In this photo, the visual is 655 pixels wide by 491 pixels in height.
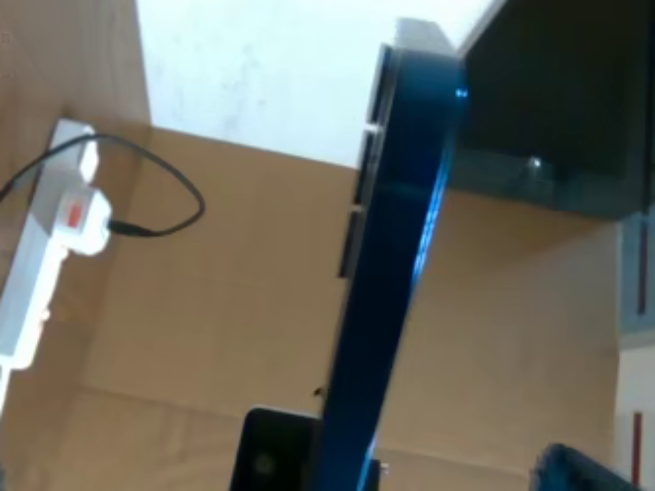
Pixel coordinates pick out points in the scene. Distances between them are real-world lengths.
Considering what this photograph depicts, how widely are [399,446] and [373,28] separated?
582 mm

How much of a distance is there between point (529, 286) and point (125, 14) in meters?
0.714

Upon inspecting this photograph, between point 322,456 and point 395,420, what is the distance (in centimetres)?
89.3

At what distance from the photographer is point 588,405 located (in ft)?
3.292

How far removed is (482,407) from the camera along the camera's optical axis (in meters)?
0.976

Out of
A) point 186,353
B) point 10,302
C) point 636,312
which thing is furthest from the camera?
point 636,312

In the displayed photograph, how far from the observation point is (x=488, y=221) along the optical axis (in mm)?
1044

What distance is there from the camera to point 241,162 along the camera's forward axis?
1.011 metres

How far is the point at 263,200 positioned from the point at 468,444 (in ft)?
1.569

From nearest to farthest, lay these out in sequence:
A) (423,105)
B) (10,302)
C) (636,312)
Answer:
1. (423,105)
2. (10,302)
3. (636,312)

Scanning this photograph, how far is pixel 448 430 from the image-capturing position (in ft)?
3.146

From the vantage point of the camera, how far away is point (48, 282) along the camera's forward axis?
0.515m

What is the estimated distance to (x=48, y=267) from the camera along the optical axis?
1.663ft

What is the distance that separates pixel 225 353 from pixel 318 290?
169mm

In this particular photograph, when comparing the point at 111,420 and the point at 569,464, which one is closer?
the point at 569,464

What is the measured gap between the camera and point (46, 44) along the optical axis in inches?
18.07

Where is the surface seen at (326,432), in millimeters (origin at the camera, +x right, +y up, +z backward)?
(0, -26, -90)

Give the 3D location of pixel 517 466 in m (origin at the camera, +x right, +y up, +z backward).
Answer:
(0.277, -0.325, -0.963)

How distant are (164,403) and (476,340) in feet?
1.565

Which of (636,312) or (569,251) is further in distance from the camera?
(636,312)

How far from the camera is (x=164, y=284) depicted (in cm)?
95.0

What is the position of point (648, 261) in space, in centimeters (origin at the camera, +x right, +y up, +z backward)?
(138.5, -6.9, -290.5)
